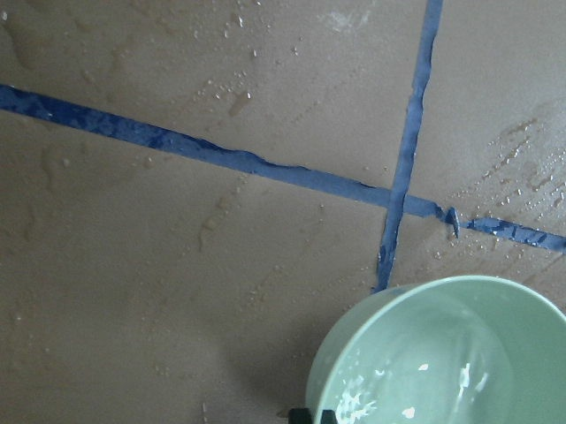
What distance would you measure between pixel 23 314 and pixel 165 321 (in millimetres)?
57

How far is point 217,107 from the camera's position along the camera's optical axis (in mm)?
190

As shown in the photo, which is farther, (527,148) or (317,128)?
(527,148)

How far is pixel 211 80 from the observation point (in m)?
0.189

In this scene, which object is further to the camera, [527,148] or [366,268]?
[527,148]

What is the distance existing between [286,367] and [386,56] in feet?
0.546

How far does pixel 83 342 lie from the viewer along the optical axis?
0.174m

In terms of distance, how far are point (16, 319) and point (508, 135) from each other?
0.872ft

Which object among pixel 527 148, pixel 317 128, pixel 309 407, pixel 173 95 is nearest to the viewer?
pixel 309 407

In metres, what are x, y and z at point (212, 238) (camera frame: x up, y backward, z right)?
(-0.011, -0.190, -0.033)

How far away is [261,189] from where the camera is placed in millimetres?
197

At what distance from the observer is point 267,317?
7.80 inches

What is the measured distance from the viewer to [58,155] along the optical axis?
17.0cm

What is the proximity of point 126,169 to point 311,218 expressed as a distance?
0.089 m

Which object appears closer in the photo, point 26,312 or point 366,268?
point 26,312

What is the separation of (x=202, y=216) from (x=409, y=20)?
151mm

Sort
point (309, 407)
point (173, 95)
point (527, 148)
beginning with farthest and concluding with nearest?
1. point (527, 148)
2. point (173, 95)
3. point (309, 407)

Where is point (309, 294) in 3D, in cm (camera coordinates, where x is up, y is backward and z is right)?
(-4.0, -20.4, 1.3)

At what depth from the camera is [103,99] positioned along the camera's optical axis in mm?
175

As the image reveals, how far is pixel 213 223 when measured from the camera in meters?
0.190

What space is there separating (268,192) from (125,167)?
6.5 centimetres

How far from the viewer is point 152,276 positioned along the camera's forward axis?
182 mm

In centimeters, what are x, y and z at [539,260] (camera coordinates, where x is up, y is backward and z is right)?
(-2.8, -24.9, 15.5)
